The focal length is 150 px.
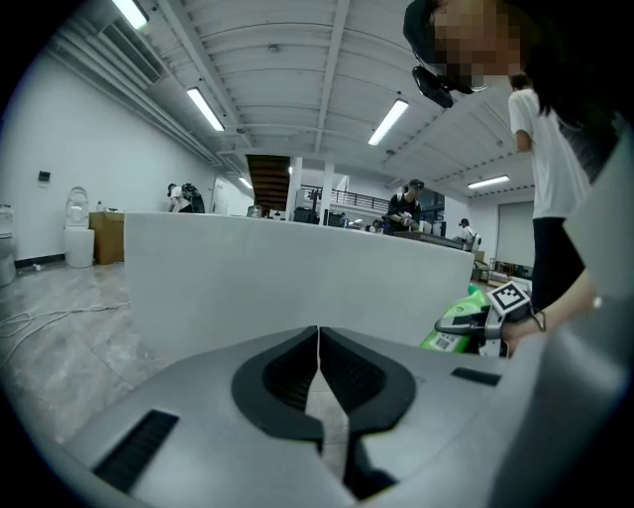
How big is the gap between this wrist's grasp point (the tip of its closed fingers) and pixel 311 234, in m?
0.271

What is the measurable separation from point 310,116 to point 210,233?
321.1 cm

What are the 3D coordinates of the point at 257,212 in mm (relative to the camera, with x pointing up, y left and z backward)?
(1260, 1816, -4310)

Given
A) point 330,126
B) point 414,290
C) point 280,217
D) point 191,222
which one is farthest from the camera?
point 280,217

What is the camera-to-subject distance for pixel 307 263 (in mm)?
368

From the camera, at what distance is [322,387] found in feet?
1.386

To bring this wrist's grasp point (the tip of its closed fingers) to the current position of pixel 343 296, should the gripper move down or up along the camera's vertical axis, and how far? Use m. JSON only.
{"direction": "down", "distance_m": 0.060}

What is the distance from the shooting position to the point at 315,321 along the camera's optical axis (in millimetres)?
390

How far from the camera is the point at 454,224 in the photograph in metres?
4.674

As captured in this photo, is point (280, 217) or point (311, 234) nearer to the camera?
point (311, 234)

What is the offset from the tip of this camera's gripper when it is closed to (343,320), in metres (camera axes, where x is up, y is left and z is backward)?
(-0.136, -0.068, -0.288)

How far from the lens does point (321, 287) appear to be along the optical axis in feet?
1.244

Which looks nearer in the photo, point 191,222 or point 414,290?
point 191,222

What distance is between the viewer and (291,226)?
354 millimetres

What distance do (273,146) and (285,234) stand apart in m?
4.064

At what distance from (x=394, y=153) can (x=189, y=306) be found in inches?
144.12

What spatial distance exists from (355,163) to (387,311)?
13.348 ft

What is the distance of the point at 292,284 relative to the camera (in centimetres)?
37.1

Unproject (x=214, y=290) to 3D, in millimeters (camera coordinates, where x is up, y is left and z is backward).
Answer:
(-99, 277, -355)

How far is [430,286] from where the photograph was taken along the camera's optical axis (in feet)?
1.358

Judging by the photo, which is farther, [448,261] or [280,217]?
[280,217]

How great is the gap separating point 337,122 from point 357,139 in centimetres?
64.9

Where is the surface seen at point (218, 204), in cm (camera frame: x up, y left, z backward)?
(158.2, 315.4, -418.6)

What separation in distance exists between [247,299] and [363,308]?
12.53 inches

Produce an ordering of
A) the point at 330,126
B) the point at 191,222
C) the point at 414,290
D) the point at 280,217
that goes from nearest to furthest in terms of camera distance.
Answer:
1. the point at 191,222
2. the point at 414,290
3. the point at 330,126
4. the point at 280,217

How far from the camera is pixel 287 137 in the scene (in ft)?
9.796

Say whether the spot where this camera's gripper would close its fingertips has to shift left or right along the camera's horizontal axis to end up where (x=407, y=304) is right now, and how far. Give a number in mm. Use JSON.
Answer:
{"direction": "right", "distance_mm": 278}
